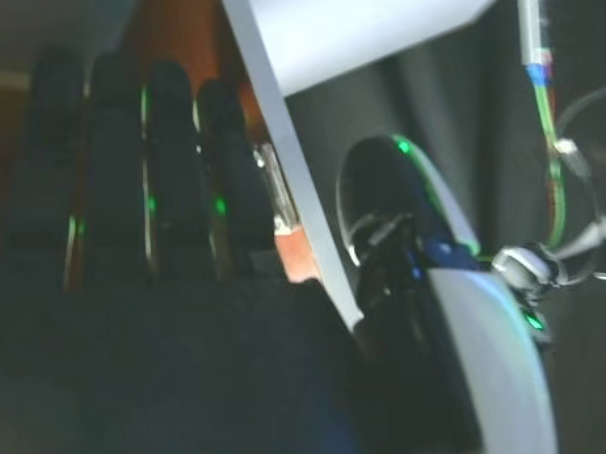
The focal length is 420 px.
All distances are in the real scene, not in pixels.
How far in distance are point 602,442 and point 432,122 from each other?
794mm

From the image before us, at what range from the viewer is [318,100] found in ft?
2.784

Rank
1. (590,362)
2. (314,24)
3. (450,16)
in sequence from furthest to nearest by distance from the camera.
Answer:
(590,362) > (450,16) > (314,24)

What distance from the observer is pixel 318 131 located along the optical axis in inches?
33.96

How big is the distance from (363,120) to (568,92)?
374mm

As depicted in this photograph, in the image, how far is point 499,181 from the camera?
852 millimetres

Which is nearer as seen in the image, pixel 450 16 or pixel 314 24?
pixel 314 24

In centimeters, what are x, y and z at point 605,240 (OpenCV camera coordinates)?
(38.6, 1.8, 55.3)

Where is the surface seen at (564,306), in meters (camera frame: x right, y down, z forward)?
(0.538, 0.163, 0.888)

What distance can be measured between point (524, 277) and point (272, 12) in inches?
12.13

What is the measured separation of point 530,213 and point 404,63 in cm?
38.6

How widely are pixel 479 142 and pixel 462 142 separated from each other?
0.105 feet

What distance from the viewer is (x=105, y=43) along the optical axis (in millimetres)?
285

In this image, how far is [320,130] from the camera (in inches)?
33.93

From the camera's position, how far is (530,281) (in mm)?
348

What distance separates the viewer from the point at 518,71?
2.670 ft

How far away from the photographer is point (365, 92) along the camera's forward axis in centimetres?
84.0

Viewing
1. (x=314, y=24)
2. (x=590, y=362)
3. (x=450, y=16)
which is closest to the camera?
(x=314, y=24)

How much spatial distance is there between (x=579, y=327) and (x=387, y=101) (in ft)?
2.008

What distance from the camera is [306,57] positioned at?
0.588 metres

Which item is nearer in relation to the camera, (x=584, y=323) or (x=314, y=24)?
(x=314, y=24)

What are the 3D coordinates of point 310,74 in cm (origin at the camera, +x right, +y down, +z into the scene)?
(1.2, -26.3, 72.5)
